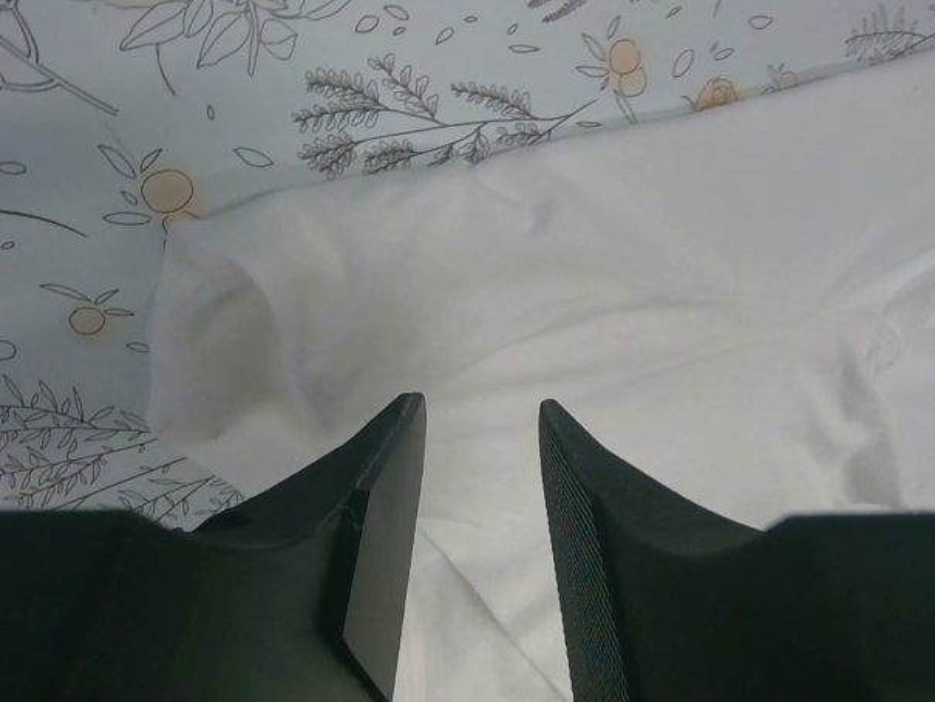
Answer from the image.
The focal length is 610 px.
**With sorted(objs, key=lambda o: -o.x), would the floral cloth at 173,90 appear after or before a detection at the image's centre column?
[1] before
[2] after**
2

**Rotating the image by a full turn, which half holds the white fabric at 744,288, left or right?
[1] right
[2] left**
1

